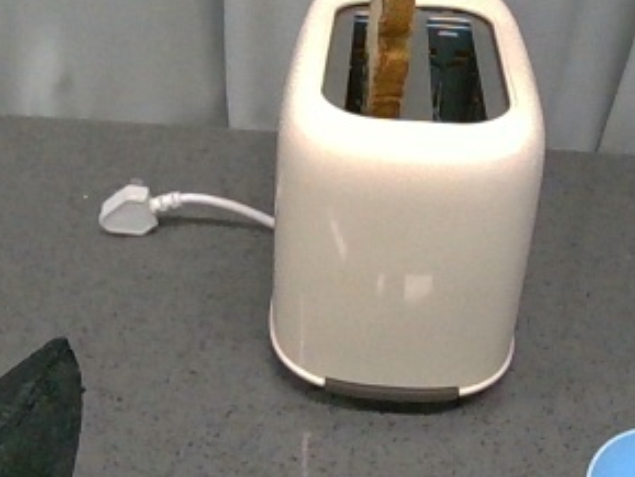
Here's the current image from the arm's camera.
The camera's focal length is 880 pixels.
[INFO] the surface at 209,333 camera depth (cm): 52.6
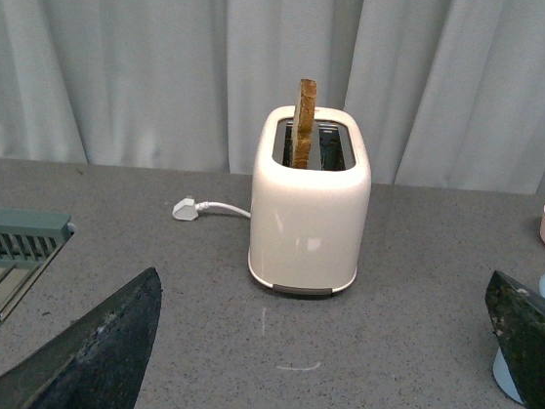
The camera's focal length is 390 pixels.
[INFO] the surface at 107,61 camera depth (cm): 66.4
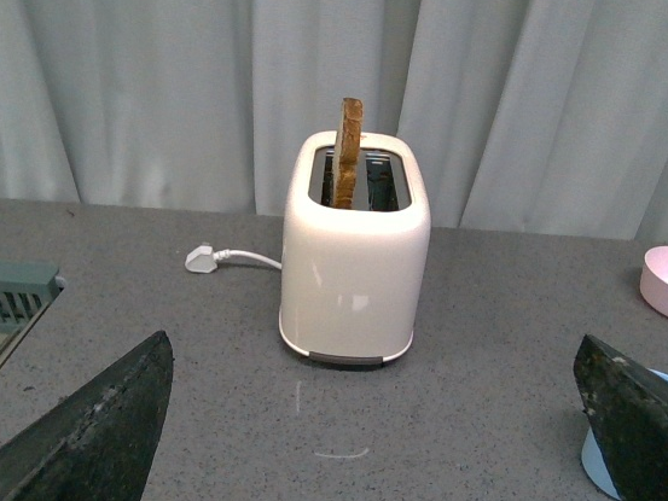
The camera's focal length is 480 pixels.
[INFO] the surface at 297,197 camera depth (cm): 42.2
